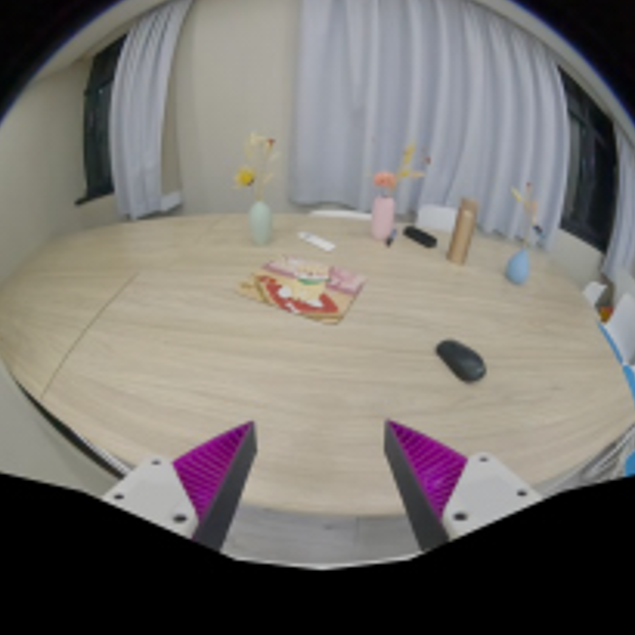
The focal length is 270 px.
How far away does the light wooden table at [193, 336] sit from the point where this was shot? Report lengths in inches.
Its depth is about 18.9 inches.
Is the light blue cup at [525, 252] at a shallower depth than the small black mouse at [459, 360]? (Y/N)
N
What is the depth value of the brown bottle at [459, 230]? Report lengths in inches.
Depth: 27.9 inches.
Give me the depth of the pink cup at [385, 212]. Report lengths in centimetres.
It's about 78.5 centimetres away.
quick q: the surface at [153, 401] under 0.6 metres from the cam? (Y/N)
Y
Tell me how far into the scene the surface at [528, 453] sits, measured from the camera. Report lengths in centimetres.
The camera is 29.1 centimetres from the surface at [528, 453].
